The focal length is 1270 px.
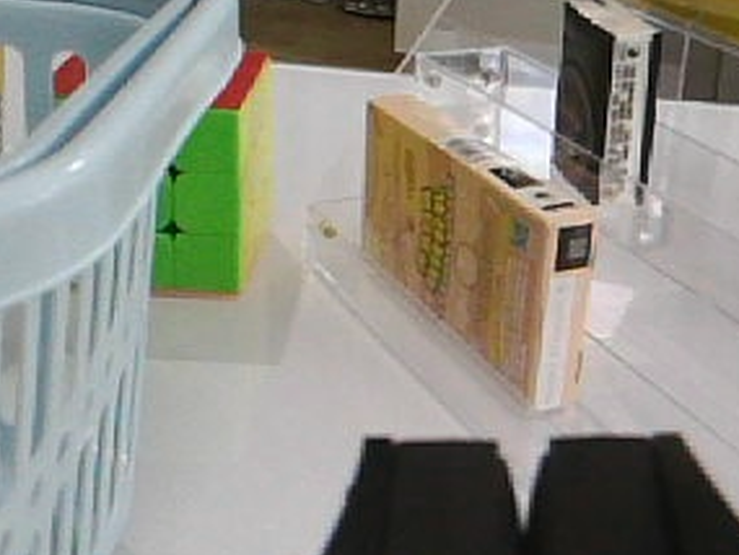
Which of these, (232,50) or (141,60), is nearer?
(141,60)

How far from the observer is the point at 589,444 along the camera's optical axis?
11.2 centimetres

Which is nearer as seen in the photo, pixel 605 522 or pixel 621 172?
pixel 605 522

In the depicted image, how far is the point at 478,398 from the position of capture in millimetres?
518

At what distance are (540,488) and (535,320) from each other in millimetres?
383

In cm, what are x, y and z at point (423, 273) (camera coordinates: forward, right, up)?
(56.4, 2.4, 0.2)

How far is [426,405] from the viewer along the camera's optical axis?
0.52 m

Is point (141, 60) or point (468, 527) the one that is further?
point (141, 60)

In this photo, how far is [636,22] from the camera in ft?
1.63

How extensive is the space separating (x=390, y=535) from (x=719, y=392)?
45.3 centimetres

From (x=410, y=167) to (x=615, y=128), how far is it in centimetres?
10.3

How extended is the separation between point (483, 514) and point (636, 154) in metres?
0.42

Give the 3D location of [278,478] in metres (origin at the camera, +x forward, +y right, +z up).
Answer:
(0.470, -0.032, -0.072)

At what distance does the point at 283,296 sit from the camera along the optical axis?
596 millimetres

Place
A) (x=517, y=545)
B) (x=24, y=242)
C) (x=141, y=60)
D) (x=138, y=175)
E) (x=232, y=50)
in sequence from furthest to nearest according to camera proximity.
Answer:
(x=232, y=50)
(x=141, y=60)
(x=138, y=175)
(x=24, y=242)
(x=517, y=545)

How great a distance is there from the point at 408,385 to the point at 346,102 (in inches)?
13.95

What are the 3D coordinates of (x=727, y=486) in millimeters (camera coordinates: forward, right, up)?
(468, 132, -77)

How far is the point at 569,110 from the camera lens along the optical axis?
52.5 centimetres

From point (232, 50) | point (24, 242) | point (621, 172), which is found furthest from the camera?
point (621, 172)

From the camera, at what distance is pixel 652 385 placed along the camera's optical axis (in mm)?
531

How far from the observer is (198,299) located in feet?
1.94

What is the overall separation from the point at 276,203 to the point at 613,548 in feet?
1.97

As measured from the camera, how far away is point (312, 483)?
1.534ft
